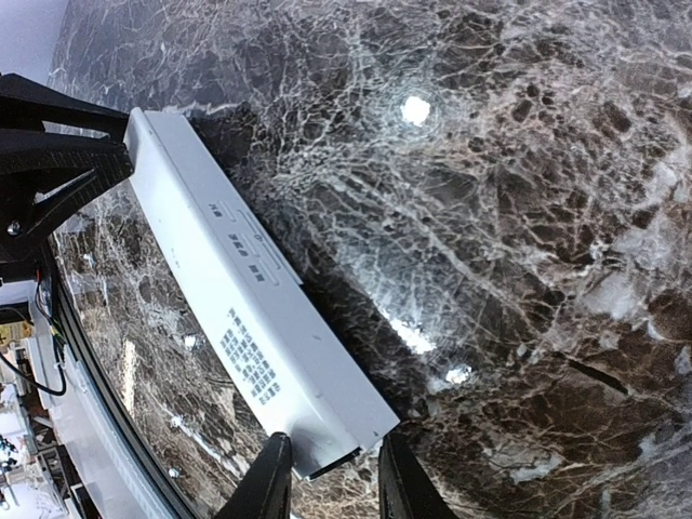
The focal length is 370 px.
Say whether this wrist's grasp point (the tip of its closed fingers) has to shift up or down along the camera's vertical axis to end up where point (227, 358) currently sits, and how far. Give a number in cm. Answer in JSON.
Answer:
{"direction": "up", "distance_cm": 2.2}

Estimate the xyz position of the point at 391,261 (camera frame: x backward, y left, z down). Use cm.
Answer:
(-9.9, -1.5, 0.0)

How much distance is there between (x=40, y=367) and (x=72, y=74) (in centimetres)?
58.1

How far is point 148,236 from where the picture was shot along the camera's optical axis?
0.184m

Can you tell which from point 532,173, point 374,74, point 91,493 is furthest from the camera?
point 91,493

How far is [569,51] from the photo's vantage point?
0.212 feet

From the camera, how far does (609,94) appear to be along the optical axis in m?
0.061

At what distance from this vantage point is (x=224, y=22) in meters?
0.133

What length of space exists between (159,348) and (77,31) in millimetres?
385

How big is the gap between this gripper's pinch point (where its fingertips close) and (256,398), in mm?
27

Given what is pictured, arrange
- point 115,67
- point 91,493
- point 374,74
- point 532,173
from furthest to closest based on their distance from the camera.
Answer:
point 91,493
point 115,67
point 374,74
point 532,173

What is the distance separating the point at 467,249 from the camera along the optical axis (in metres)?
0.086

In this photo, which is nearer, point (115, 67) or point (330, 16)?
point (330, 16)

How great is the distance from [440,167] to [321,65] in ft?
0.171

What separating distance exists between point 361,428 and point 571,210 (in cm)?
7.2

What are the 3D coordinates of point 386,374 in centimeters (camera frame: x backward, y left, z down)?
(-10.3, -1.5, 3.3)

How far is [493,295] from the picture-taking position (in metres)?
0.083

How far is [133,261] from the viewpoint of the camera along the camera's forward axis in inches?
7.83

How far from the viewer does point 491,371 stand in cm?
8.5

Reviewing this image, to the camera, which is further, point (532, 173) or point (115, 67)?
point (115, 67)

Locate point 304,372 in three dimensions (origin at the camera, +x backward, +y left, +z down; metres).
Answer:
(-0.090, 0.008, 0.028)

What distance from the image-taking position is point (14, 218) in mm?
117

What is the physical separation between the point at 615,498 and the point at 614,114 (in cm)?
9.5

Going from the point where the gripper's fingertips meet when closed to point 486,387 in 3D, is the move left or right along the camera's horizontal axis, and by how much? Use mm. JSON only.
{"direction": "right", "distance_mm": 38}

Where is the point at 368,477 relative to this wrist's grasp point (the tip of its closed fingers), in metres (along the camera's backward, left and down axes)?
(-0.017, -0.011, 0.022)

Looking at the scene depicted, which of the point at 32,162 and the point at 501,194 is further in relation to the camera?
the point at 32,162
